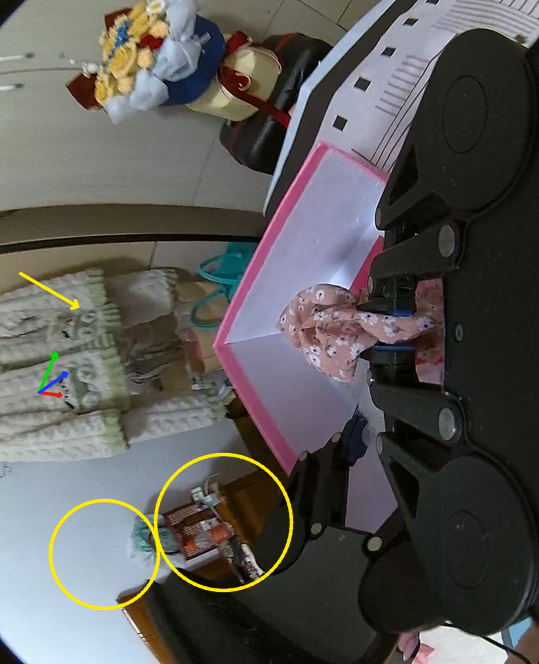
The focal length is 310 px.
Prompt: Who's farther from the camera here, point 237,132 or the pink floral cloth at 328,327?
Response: point 237,132

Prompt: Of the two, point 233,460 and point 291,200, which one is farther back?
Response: point 233,460

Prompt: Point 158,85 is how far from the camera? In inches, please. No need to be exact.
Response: 13

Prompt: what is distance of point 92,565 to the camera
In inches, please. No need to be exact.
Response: 31

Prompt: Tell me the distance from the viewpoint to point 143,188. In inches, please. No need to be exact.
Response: 27

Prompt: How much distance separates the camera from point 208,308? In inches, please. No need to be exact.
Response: 41

